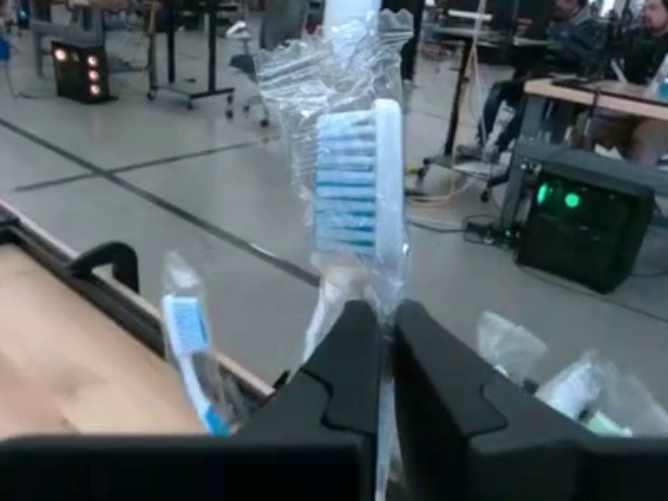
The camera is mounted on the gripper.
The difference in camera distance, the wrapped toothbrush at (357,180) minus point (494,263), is -2.6 meters.
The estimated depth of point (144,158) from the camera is 3.5 meters.
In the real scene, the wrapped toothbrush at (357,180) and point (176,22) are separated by 5.2 meters, point to point.
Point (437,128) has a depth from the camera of 4.7 meters.
